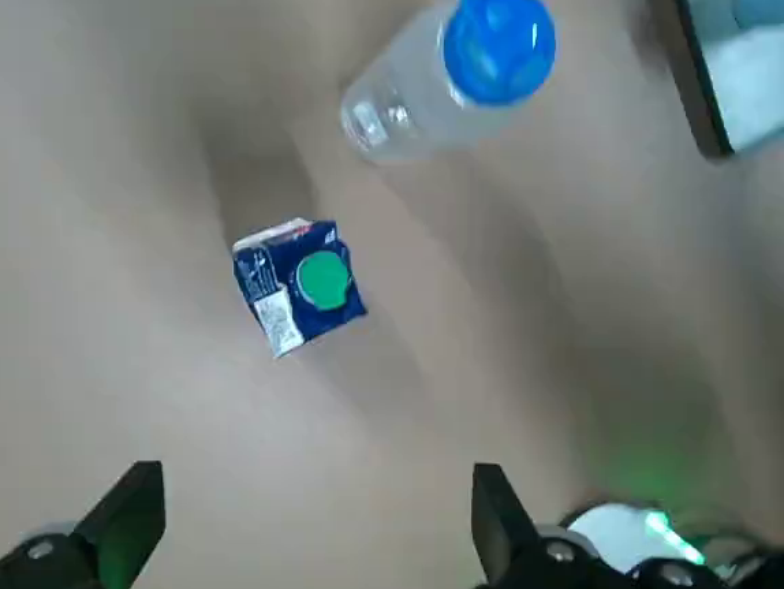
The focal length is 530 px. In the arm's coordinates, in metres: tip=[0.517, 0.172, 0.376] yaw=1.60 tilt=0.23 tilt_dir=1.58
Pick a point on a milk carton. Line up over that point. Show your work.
Milk carton: pixel (298, 283)
Where the gripper would land: (275, 343)
Gap right in the image ≈ 0.016 m
Gap up in the image ≈ 0.037 m
Image right, in the arm's axes = (cos(yaw), sin(yaw)) = (cos(1.60), sin(1.60)) = (-0.029, 1.000)
Image up, in the arm's axes = (-sin(yaw), cos(yaw)) = (-1.000, -0.029)
Move = gap right × image right + gap up × image up = 0.016 × (-0.029, 1.000) + 0.037 × (-1.000, -0.029) = (-0.037, 0.015) m
Goal = tip + move = (0.517, 0.172) + (-0.037, 0.015) = (0.480, 0.187) m
Distance to move = √((-0.037)² + 0.015²) = 0.040 m
Lined up already (within 0.02 m)? 0.040 ≥ 0.02, so no
